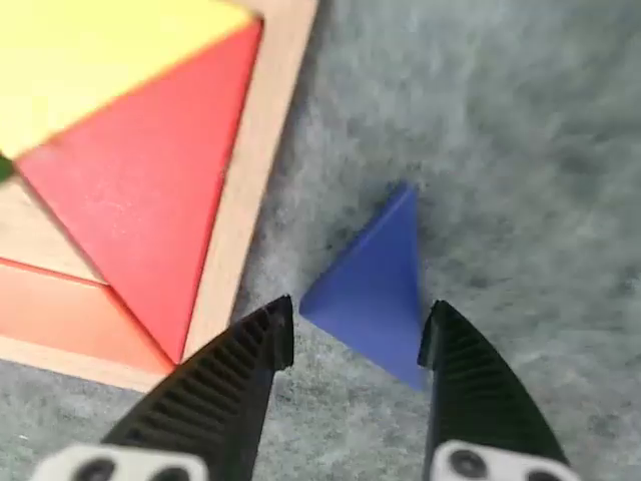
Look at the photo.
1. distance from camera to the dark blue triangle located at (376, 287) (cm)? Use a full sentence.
The z-distance from the camera to the dark blue triangle located at (376, 287) is 12.1 centimetres.
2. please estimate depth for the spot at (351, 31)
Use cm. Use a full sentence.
Looking through the camera, the spot at (351, 31) is about 10.7 centimetres away.
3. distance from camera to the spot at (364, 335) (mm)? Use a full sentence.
The spot at (364, 335) has a depth from the camera of 127 millimetres.
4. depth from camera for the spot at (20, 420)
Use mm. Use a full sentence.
Seen from the camera, the spot at (20, 420) lies at a depth of 154 millimetres.
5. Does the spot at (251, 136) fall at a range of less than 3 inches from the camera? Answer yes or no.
no
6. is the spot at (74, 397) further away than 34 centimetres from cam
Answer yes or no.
no
